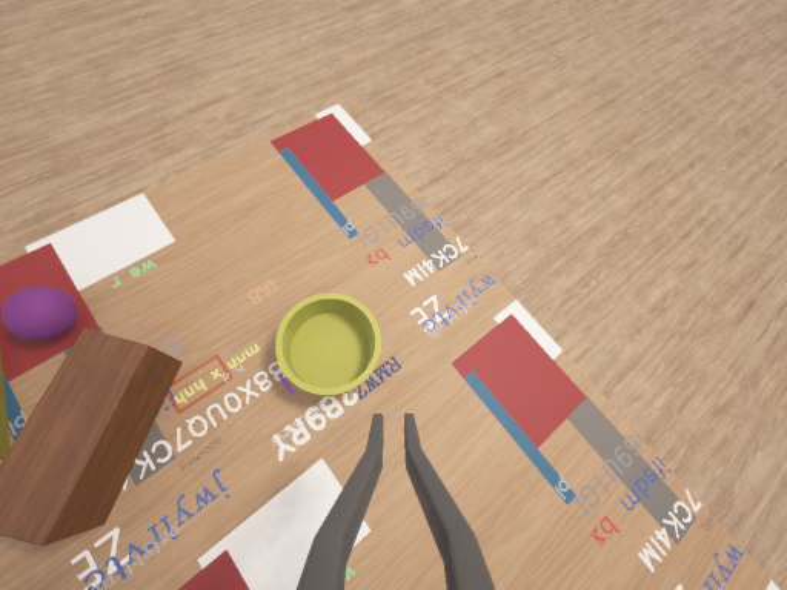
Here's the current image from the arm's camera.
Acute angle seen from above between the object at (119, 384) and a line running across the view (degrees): 76°
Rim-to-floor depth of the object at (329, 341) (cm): 2.8 cm
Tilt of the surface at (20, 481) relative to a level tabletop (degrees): 0°
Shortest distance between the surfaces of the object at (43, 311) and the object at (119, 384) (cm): 3.8 cm
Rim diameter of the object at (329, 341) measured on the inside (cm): 6.8 cm
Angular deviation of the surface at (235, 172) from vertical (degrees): 90°
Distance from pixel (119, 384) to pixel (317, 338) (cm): 13.0 cm
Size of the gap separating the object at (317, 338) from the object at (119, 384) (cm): 7.5 cm
